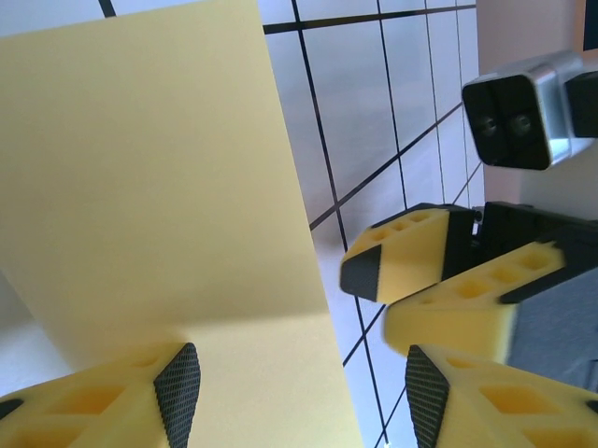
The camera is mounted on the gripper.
(1) Pixel (319, 199): more than 0.17m from the lens or not?
Solution: Yes.
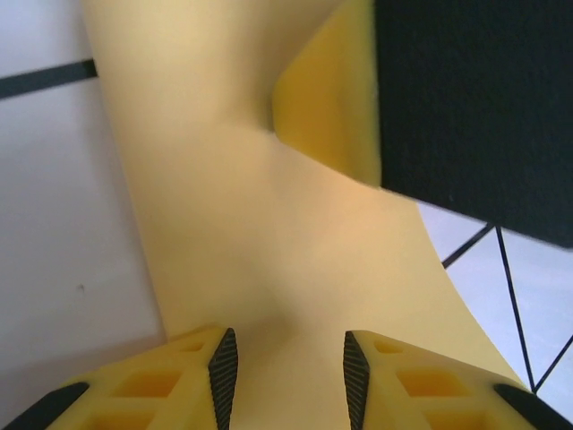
(2) Pixel (363, 101): more than 0.04m from the lens or not?
Solution: Yes.
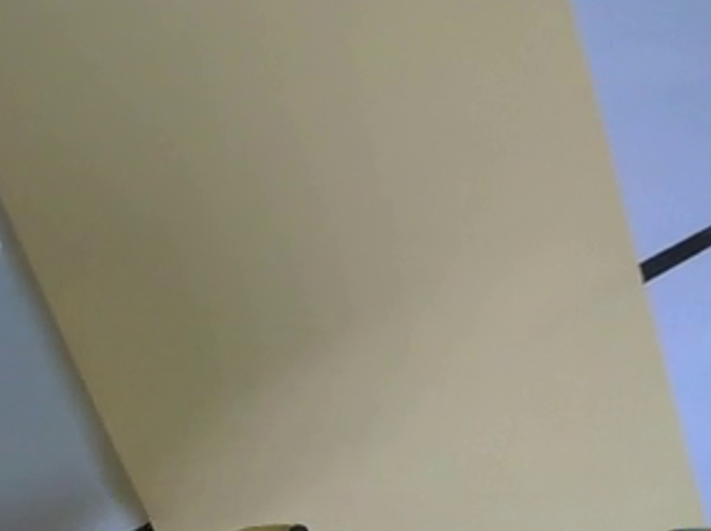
(3) Pixel (590, 405): more than 0.22m from the lens or not?
Solution: No.
